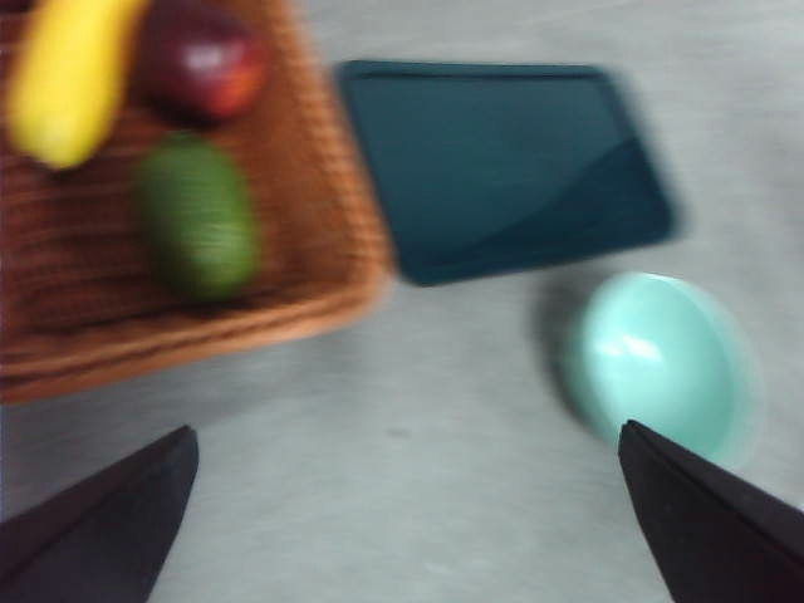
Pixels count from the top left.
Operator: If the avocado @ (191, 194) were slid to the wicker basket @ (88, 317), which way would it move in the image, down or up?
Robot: Down
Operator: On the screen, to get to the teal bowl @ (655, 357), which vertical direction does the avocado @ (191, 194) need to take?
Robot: Down
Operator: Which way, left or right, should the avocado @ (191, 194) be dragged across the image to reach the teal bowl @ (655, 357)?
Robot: Right
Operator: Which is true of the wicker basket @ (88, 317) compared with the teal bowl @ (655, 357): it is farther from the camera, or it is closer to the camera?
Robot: Closer
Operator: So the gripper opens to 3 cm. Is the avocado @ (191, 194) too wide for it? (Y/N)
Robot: Y
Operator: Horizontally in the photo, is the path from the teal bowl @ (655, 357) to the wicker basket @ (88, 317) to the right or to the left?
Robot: Left
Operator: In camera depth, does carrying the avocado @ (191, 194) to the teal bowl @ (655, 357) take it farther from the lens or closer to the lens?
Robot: Farther
